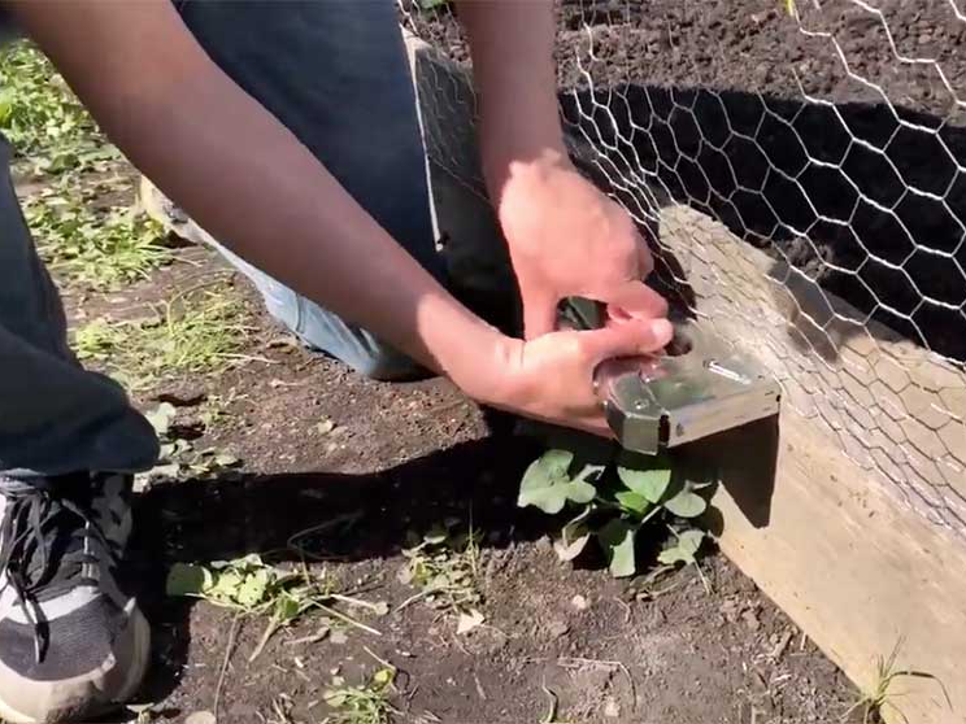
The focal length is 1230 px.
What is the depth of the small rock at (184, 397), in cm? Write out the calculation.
Edge pixels: (156, 397), (207, 397)
True size ≈ 6.1 cm
Size in pixels = 207 − 156 = 51 px
Depth = focal length × true size / size in pixels = 1230 × 6.1 / 51 = 147.1 cm
